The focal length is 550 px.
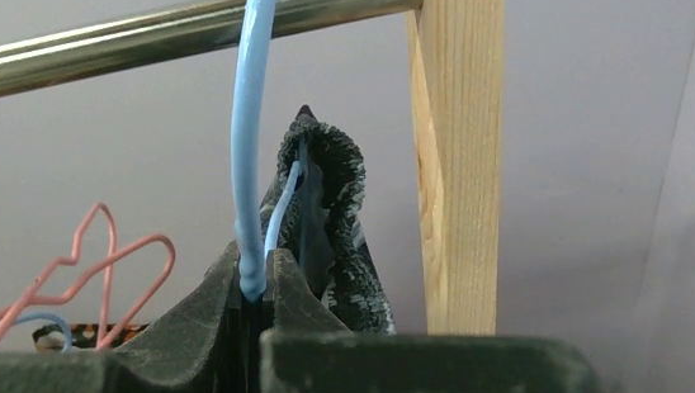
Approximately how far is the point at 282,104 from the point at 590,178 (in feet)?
0.902

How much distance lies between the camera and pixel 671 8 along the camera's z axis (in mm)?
421

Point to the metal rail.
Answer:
[55, 57]

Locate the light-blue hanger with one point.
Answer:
[250,119]

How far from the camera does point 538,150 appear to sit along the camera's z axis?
486 millimetres

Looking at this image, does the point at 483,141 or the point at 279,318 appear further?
the point at 483,141

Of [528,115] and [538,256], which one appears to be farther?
[538,256]

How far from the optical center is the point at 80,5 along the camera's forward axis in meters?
0.385

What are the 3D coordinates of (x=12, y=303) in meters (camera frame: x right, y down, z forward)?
(-0.365, 0.117, 0.560)

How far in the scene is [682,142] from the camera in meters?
0.467

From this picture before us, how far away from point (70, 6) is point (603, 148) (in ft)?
1.447

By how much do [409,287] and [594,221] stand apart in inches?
7.14

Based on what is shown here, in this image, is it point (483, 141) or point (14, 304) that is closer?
point (483, 141)

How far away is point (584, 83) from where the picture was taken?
453 mm

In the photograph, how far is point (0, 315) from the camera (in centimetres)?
56.5

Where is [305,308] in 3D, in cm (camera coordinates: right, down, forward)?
(-0.8, 2.0, 9.7)

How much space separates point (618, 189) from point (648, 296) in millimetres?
122

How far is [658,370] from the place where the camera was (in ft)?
1.819

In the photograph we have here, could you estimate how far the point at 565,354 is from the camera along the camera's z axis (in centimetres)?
3.6

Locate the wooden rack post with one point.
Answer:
(454, 107)
